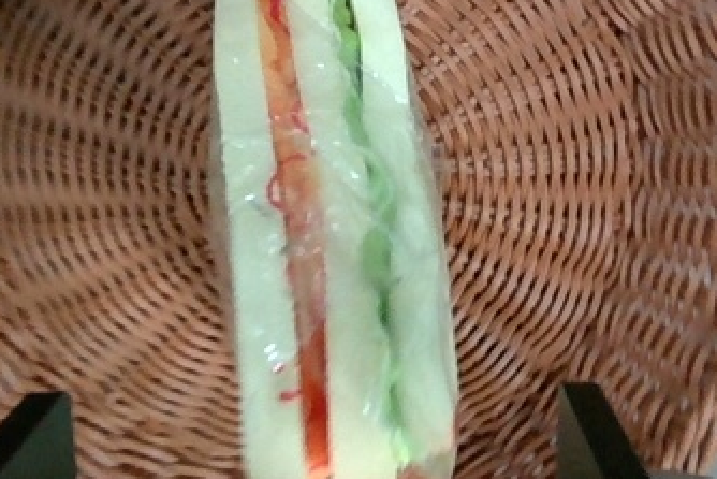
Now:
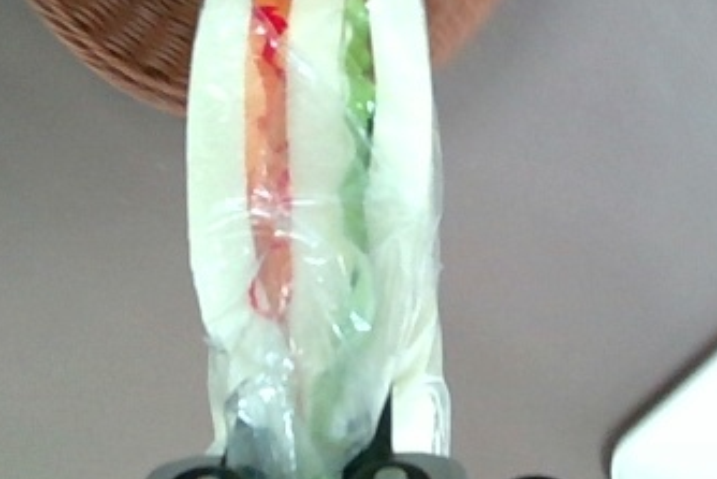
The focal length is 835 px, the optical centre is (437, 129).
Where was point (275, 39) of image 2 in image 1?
moved
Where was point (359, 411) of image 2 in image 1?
moved
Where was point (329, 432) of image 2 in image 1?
moved
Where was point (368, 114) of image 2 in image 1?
moved
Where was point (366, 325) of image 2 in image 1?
moved
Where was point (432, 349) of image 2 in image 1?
moved
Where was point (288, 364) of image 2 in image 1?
moved
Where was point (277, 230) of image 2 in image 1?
moved
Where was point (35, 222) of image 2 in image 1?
out of view
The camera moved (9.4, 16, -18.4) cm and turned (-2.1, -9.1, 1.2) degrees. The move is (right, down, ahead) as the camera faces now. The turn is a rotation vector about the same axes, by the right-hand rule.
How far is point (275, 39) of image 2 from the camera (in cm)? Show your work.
Same point in image 1: it moved, so can't triangulate
Depth by eye ≈ 14.1 cm
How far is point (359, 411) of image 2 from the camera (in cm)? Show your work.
Same point in image 1: it moved, so can't triangulate
Depth by eye ≈ 12.3 cm
